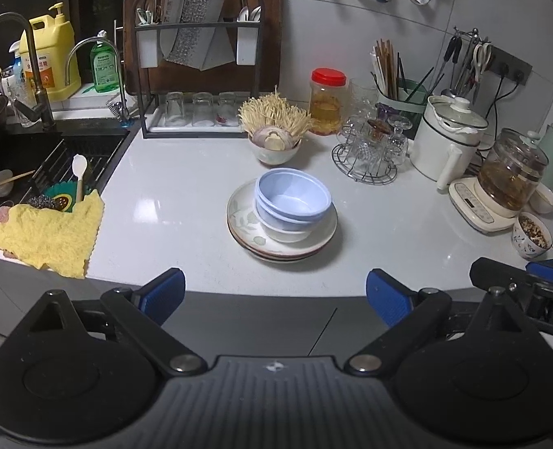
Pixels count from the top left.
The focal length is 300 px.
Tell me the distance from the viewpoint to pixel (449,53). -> 26.0in
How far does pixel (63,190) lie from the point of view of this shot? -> 26.0in
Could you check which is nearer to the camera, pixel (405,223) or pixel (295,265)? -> Pixel (295,265)
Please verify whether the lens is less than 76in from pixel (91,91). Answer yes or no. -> Yes
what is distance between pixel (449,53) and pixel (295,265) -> 28.6in
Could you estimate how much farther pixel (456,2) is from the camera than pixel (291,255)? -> 4.8in
